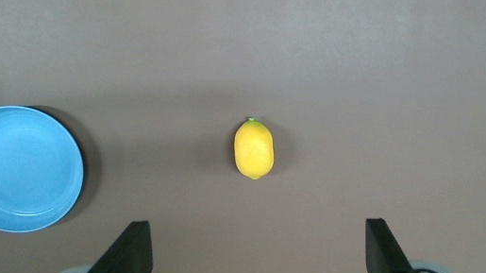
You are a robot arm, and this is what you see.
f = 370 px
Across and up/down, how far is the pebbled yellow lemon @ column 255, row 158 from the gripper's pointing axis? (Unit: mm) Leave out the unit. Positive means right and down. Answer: (-27, 80)
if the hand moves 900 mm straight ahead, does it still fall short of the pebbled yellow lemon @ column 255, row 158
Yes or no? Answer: No.
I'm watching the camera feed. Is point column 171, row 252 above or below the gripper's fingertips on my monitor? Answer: Below.
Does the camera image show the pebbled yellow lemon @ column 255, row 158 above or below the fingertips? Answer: Above.
